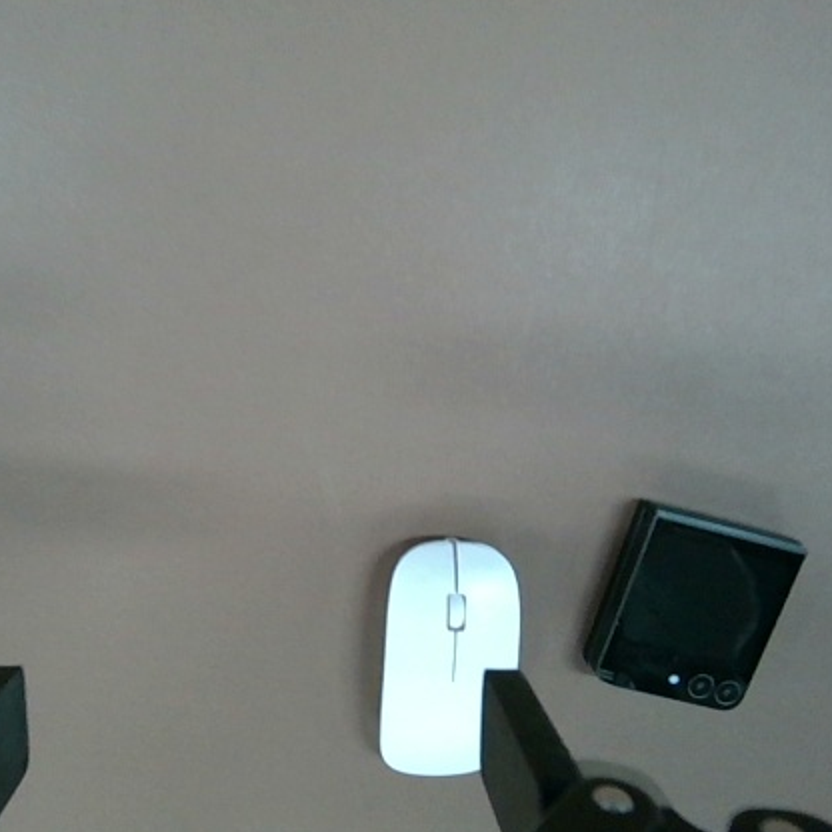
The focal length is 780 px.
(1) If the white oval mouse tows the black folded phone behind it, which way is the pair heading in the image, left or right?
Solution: left
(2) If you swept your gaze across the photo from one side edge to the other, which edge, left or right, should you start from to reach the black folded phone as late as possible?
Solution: left
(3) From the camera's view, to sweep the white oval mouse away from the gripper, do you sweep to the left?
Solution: no
